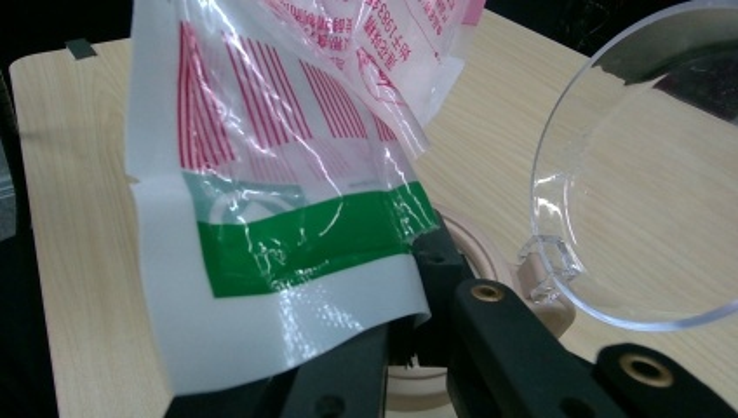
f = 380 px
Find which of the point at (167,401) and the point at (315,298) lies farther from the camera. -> The point at (167,401) is further away.
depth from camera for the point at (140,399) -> It's 0.185 metres away.
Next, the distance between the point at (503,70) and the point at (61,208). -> It comes to 0.448 metres.
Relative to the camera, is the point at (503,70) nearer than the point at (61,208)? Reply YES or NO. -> NO.
